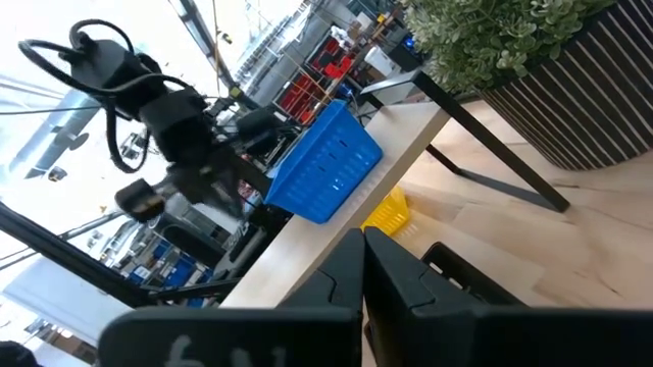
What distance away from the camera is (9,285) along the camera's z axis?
111.21 inches

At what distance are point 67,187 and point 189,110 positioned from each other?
339.1cm

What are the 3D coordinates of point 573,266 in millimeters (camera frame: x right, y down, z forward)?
(189, 62, 250)

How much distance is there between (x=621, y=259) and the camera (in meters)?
0.226

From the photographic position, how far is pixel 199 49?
2.990m

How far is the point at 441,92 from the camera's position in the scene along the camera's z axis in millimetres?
254

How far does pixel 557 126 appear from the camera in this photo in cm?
27.5

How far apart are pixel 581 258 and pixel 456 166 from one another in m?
0.238

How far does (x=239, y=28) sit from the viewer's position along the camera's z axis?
3.023 m

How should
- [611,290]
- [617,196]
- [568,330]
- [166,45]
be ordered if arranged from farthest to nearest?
[166,45], [617,196], [611,290], [568,330]

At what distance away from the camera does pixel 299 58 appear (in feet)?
10.352

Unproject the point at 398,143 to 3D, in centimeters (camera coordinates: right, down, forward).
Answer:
(6.1, -3.7, 28.4)

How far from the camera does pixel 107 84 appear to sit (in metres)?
0.329

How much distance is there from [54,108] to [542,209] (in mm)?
3361

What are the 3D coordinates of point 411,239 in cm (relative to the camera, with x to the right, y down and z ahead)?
(11.7, 7.4, 45.8)

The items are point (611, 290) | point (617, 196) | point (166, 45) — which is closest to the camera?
point (611, 290)

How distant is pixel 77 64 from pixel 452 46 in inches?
14.14

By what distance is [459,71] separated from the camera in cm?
28.3

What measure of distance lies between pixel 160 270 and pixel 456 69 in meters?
3.614

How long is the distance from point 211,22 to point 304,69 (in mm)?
933

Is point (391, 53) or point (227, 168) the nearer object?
point (227, 168)

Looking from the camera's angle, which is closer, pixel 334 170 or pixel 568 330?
pixel 568 330

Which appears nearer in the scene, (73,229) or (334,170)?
(334,170)
